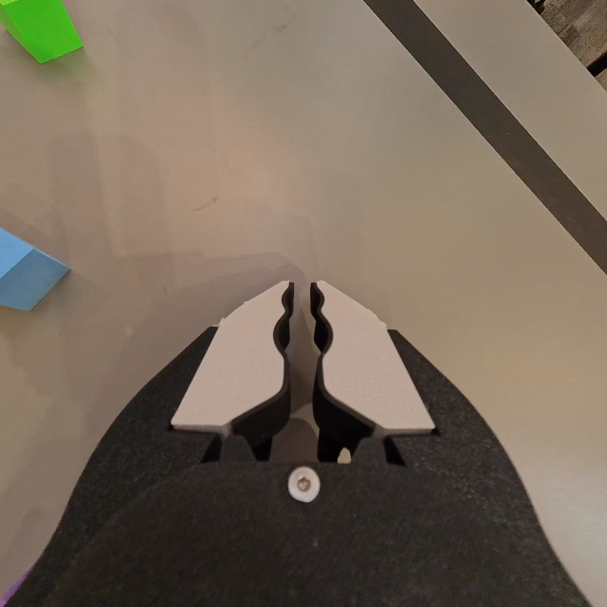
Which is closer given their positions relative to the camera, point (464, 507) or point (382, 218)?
point (464, 507)

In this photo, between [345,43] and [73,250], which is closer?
[73,250]

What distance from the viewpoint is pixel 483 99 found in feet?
0.735

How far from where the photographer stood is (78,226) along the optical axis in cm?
12.9

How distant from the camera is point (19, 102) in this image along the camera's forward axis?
13.3cm

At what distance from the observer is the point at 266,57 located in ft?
0.581

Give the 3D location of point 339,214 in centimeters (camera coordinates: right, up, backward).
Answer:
(2.4, 5.7, -16.8)

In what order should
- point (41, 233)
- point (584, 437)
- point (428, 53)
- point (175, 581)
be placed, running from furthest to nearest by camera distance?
point (428, 53) > point (584, 437) > point (41, 233) > point (175, 581)

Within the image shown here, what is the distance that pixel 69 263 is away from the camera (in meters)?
0.125

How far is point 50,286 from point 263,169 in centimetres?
12.6

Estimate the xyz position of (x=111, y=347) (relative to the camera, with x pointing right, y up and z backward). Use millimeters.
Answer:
(-91, -21, -123)

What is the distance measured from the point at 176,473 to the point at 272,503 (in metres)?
0.022

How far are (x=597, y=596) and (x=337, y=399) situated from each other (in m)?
0.249

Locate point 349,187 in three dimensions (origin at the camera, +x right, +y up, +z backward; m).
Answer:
(0.031, 0.077, -0.174)

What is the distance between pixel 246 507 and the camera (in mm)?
46

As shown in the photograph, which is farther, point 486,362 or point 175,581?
point 486,362

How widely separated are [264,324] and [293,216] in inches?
3.53

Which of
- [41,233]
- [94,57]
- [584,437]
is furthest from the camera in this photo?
[584,437]

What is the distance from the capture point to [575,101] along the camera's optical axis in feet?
0.842

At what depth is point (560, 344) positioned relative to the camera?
0.192m

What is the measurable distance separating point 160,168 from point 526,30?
0.374 m

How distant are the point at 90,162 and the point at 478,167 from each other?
263 mm

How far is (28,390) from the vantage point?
0.368 feet
